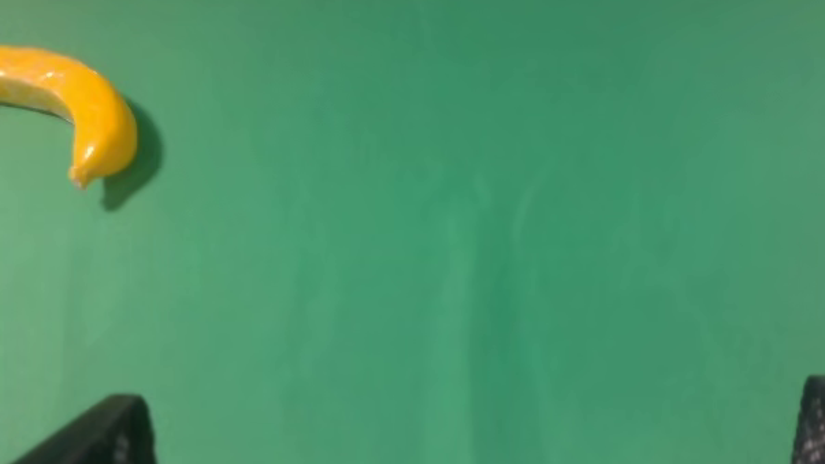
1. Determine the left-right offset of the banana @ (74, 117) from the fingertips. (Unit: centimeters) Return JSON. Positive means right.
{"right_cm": -21}
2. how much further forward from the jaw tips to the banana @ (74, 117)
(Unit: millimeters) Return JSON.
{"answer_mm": 365}
